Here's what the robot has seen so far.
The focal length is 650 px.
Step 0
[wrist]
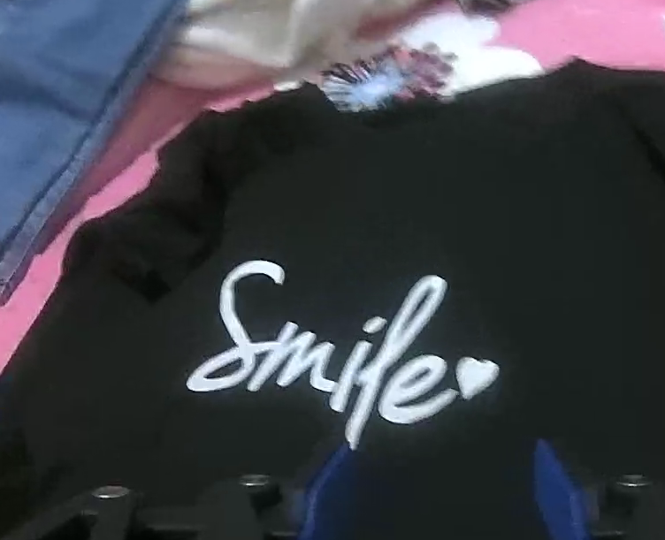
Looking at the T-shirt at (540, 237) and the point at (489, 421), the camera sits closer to the point at (489, 421).
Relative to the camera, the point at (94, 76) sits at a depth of 511 mm.
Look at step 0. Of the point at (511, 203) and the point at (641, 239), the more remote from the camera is the point at (511, 203).
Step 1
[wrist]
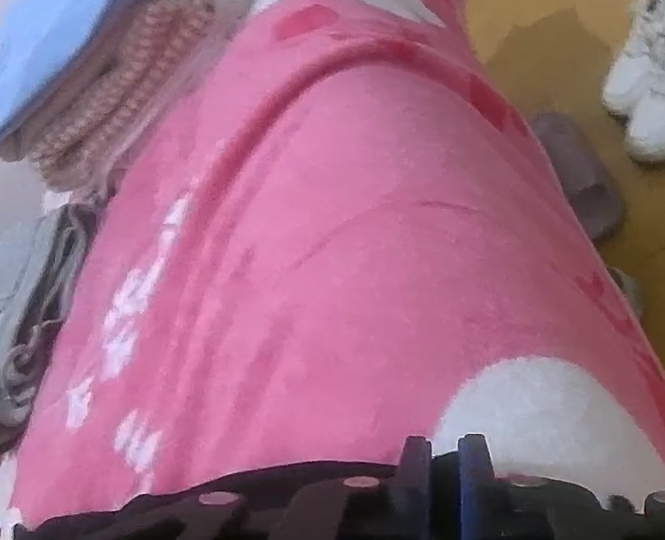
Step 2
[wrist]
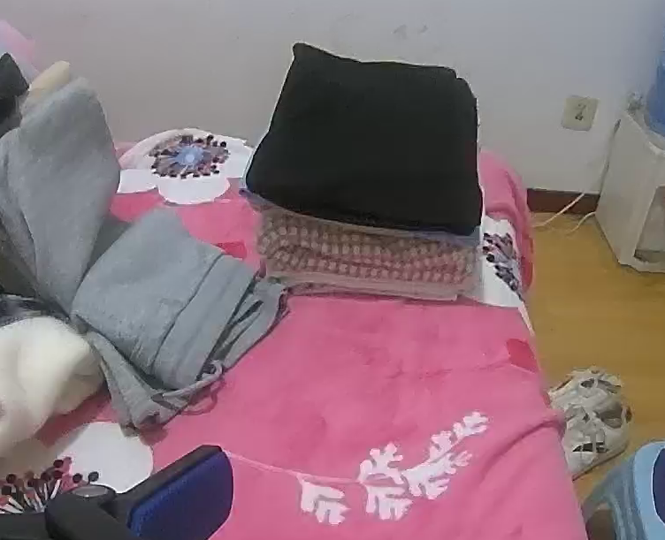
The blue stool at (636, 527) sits 724 mm from the camera.
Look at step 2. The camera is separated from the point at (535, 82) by 1574 mm.
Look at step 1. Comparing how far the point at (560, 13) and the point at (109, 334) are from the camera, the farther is the point at (560, 13).
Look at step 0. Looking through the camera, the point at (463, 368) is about 280 mm away.
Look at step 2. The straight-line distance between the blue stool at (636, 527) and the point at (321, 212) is 553 mm.
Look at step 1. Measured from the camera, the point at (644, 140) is 717 mm away.
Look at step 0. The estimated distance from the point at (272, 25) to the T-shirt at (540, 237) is 311 mm.
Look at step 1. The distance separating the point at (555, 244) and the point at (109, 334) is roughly 240 mm.
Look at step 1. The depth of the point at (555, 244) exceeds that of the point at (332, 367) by 83 mm.
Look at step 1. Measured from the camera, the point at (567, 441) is 177 mm away.
